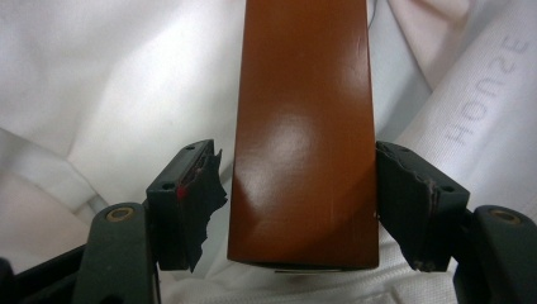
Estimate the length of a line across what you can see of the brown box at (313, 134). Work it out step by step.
Physical span ≈ 4.3 cm
Edges: (236, 134), (374, 134)
Apparent span = 374 − 236 = 138 px
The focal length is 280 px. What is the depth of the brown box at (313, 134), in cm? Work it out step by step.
Depth = focal length × physical span / apparent span = 280 × 4.3 / 138 = 8.7 cm
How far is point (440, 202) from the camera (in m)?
0.065
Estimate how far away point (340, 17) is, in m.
0.095
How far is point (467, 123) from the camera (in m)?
0.117
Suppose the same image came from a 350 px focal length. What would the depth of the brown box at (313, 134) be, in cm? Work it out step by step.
Depth = focal length × physical span / apparent span = 350 × 4.3 / 138 = 10.9 cm
